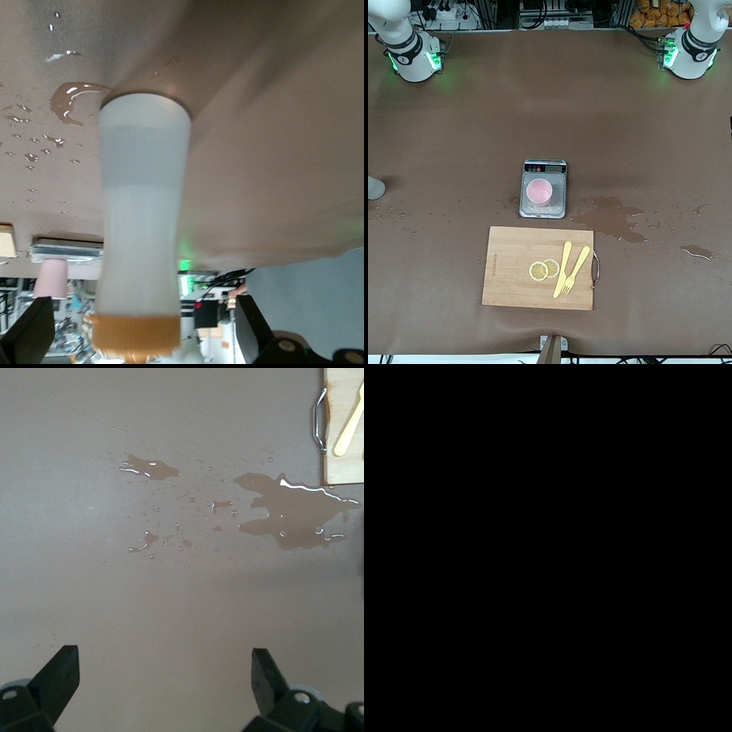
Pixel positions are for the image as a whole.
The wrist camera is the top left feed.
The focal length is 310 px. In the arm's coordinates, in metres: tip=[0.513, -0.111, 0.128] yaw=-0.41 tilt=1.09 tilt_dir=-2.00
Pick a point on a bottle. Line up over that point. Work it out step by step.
Bottle: at (140, 233)
Going straight down, the gripper lands at: (154, 95)
Error right in the picture: about -0.005 m
Error up in the picture: about -0.013 m
Picture right, in the arm's axes = (cos(yaw), sin(yaw)) = (cos(-0.41), sin(-0.41)) = (0.917, -0.399)
Picture up, in the arm's axes = (-sin(yaw), cos(yaw)) = (0.399, 0.917)
Move = error right * picture right + error up * picture up = -0.005 * (0.917, -0.399) + (-0.013) * (0.399, 0.917) = (-0.010, -0.010) m
New position = tip + move = (0.513, -0.111) + (-0.010, -0.010) = (0.503, -0.121) m
Length of the move = sqrt((-0.010)^2 + (-0.010)^2) = 0.014 m
Lined up to begin with (within 0.02 m)? 0.014 < 0.02, so yes
